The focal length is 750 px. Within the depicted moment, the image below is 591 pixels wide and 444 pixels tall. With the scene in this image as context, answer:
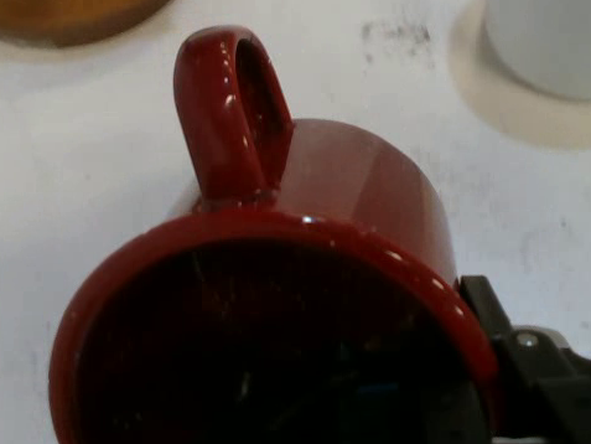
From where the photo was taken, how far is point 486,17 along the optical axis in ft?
1.186

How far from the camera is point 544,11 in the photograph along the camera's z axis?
0.297 meters

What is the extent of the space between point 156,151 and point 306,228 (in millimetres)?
244

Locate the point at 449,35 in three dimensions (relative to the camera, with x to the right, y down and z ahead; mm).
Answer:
(77, -94, 371)

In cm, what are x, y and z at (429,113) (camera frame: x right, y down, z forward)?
(6.4, -5.2, 35.2)

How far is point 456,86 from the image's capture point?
358 millimetres

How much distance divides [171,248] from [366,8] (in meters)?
0.284

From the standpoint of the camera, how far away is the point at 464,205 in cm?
33.0

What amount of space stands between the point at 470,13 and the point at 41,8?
219 millimetres

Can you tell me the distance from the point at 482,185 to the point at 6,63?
0.248m

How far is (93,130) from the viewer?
368 mm

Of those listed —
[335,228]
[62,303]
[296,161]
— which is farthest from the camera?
[62,303]

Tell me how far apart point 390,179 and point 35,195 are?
23.9 cm

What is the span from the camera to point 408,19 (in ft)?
1.240

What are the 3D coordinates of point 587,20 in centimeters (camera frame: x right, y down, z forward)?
(11.3, -7.8, 28.6)

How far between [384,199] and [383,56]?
0.234m

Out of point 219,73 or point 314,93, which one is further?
point 314,93

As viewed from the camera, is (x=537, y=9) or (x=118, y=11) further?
(x=118, y=11)

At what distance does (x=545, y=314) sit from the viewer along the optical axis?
1.003 feet

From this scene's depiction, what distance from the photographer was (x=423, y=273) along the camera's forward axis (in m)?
0.129

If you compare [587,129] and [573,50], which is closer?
[573,50]

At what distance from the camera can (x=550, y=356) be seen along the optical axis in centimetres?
13.2

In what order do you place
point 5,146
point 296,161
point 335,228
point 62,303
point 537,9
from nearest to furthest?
1. point 335,228
2. point 296,161
3. point 537,9
4. point 62,303
5. point 5,146
